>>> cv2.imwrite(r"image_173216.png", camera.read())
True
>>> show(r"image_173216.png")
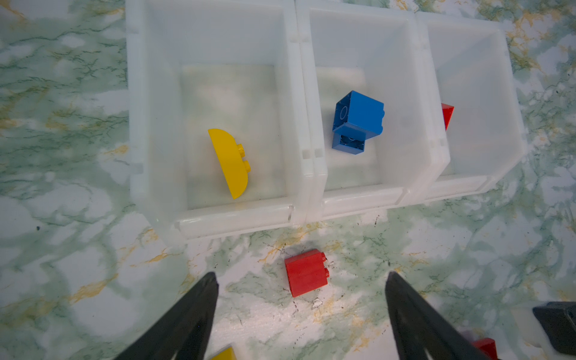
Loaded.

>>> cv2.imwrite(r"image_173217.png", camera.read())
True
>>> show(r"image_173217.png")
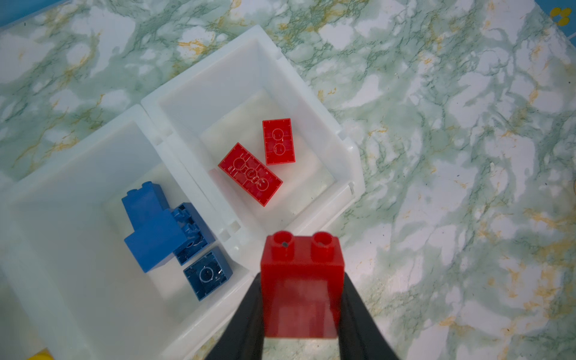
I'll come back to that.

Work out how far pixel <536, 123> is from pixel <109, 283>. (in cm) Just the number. 52.7
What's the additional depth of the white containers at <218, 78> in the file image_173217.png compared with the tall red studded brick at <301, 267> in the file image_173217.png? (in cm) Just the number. 11.2
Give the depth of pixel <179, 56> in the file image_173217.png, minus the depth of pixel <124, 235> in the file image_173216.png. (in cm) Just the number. 6.8
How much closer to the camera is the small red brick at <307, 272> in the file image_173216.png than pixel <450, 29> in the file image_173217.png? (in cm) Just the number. 8.8
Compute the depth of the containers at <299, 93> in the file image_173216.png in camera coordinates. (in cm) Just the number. 16.0
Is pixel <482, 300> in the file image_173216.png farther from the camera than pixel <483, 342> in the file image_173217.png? yep
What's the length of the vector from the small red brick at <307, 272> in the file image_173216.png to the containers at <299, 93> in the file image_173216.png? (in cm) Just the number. 16.3
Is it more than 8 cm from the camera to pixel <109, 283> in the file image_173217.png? yep
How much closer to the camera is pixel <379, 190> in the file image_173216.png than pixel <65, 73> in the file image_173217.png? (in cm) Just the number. 3.5
